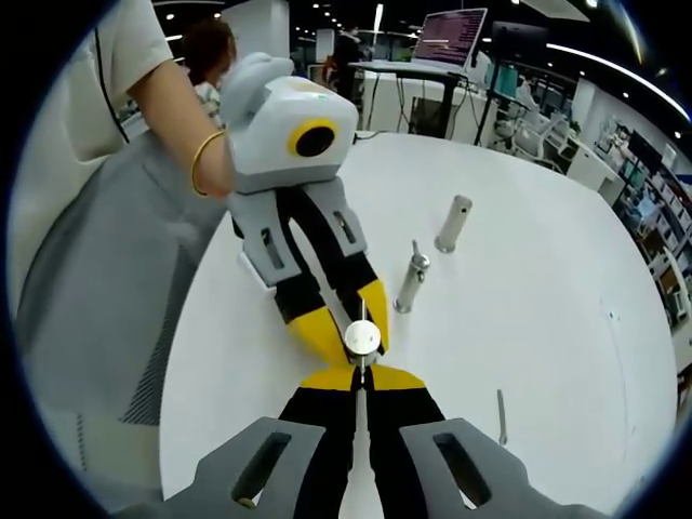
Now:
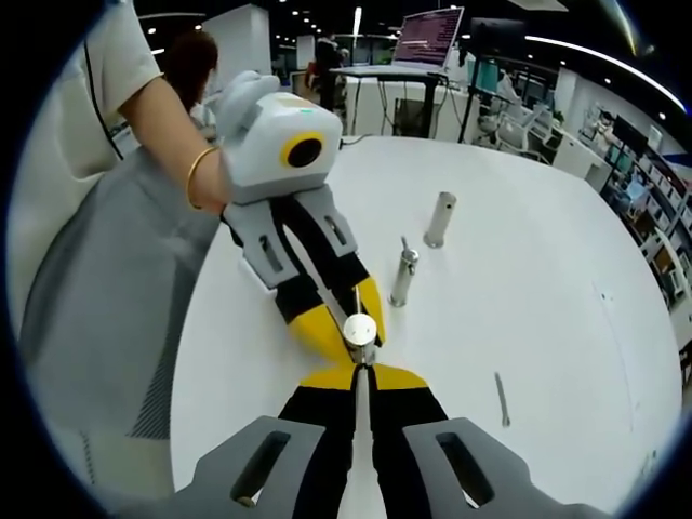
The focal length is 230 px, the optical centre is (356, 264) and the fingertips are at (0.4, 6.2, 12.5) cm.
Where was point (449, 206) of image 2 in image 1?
[464, 210]
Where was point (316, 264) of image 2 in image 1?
[321, 261]
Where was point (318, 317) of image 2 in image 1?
[319, 321]
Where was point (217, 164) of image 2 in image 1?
[222, 150]
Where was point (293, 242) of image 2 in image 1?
[298, 237]
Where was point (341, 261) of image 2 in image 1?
[348, 260]
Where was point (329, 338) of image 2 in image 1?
[328, 344]
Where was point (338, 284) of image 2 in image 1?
[344, 285]
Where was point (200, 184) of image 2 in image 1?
[204, 170]
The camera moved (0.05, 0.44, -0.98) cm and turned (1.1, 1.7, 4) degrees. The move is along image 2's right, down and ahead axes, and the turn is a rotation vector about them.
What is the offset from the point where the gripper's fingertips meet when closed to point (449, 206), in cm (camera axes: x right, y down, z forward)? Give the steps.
Same point in image 1: (464, 210)
Lens distortion: small
Without the rotation = (464, 210) rotated by (-1.1, -1.7, -4) degrees = (452, 208)
Shift in x = 452 - 449 = 3 px, too small to triangulate
Depth: about 21.8 cm
Right of the camera: about 9.5 cm
Down from the camera: about -6.0 cm
Offset = (right, down, depth) - fingertips = (9.5, -6.0, 21.8) - (0.4, 6.2, 12.5) = (9.1, -12.2, 9.3) cm
Between the fingers? no
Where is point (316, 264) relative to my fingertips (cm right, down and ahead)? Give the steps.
Same point in image 1: (321, 261)
Lens distortion: small
Without the rotation = (321, 261) rotated by (-1.1, -1.7, -4) degrees = (314, 268)
Shift in y = 268 - 264 = 4 px, too small to triangulate
Depth: about 17.7 cm
Right of the camera = (x - centre x) * depth / focal length = (316 - 356) * 17.7 / 230 = -3.1 cm
Down from the camera = (y - centre y) * depth / focal length = (264 - 264) * 17.7 / 230 = 0.0 cm
Offset = (right, down, depth) - fingertips = (-3.1, 0.0, 17.7) - (0.4, 6.2, 12.5) = (-3.5, -6.2, 5.2) cm
Between the fingers? no
